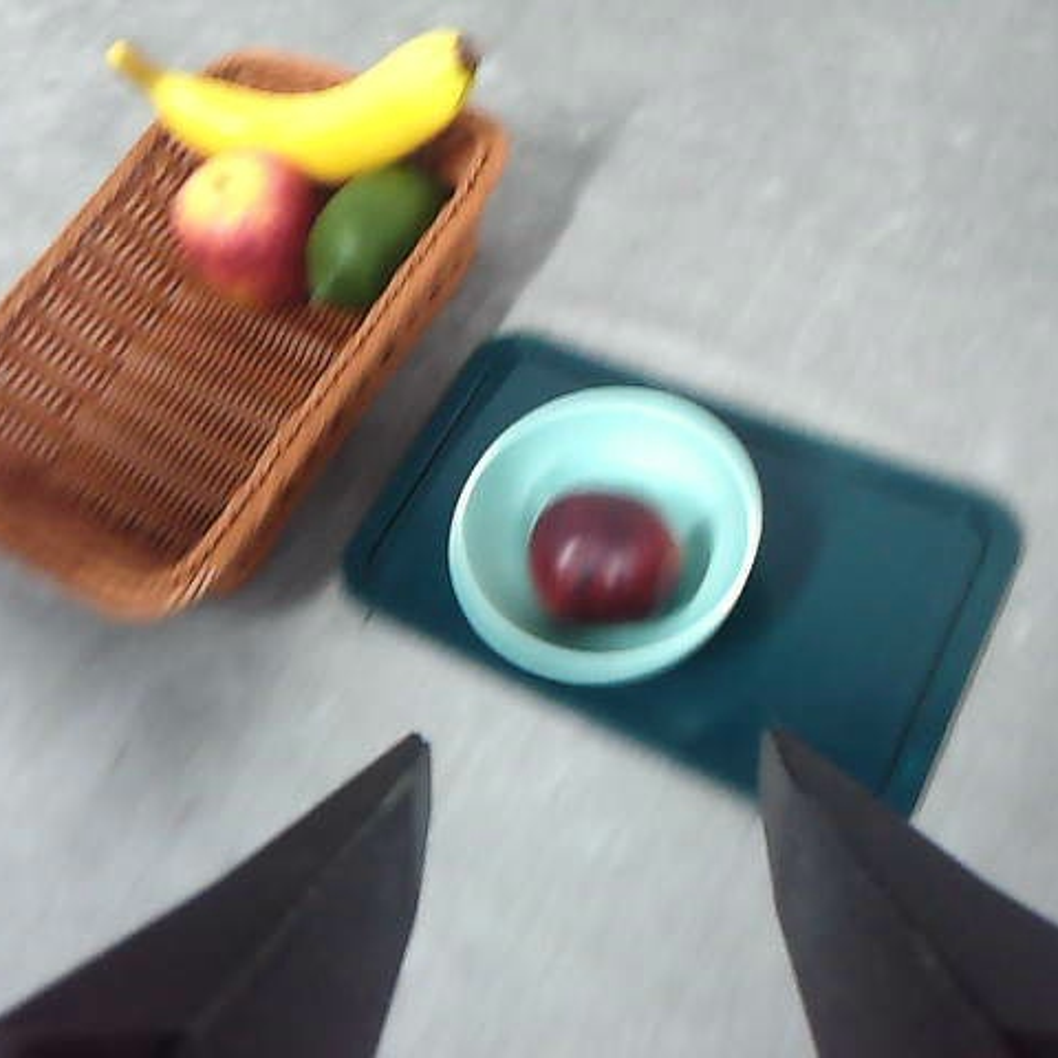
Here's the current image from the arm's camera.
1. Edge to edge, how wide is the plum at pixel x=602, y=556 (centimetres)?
5.9 centimetres
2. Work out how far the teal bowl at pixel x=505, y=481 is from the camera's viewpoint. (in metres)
0.413 metres
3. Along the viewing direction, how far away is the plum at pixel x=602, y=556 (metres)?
0.377 metres
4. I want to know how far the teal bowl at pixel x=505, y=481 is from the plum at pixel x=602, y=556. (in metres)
0.062 metres
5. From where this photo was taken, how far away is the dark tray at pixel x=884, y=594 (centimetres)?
41.2 centimetres
